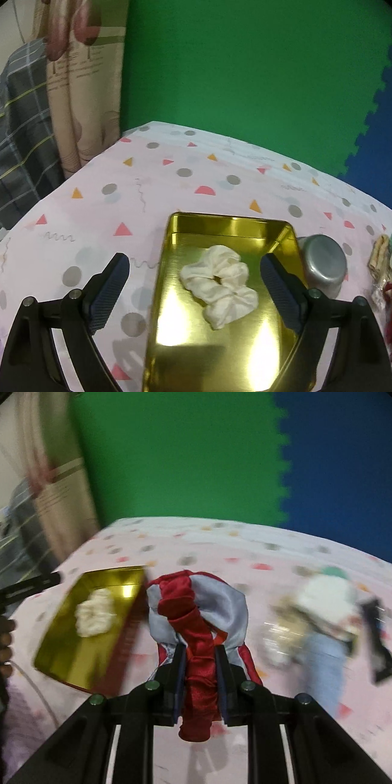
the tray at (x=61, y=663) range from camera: 25.9 cm
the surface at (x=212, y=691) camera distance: 9.8 cm
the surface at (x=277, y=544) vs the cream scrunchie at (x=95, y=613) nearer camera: the cream scrunchie at (x=95, y=613)
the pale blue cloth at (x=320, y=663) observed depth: 14.7 cm
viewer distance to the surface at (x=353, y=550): 36.3 cm
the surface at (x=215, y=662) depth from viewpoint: 10.6 cm
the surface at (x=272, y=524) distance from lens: 48.8 cm
